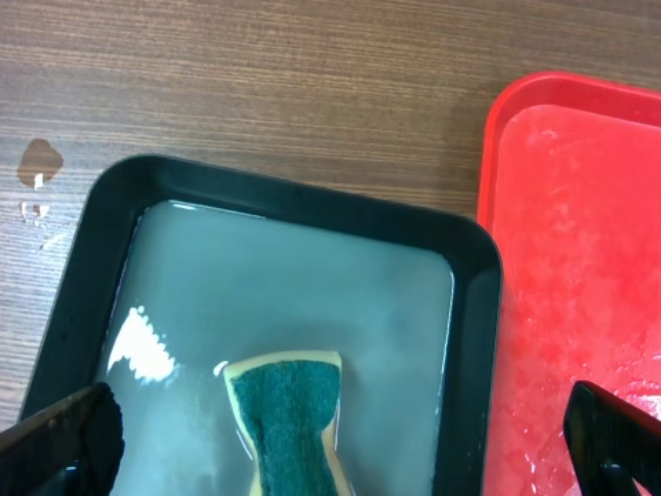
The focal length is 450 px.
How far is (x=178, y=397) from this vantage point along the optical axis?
218 mm

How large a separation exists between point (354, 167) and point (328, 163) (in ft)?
0.05

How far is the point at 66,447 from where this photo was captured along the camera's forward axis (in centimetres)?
8.0

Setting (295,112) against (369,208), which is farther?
(295,112)

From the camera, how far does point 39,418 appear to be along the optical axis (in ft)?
0.25

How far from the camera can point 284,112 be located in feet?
0.86

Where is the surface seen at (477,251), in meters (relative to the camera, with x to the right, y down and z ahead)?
(0.072, 0.002, 0.217)

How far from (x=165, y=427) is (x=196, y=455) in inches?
0.77

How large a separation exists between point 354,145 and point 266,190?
70 mm

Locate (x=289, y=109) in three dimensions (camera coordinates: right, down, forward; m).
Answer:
(-0.024, -0.081, 0.262)

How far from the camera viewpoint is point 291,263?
0.777ft

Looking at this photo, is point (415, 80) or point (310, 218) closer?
point (310, 218)

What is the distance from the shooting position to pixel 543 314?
0.24 meters

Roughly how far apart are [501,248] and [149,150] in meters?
0.20

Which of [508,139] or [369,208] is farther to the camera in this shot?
[508,139]

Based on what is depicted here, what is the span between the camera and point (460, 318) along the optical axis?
0.752ft

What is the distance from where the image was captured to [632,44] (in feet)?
0.96
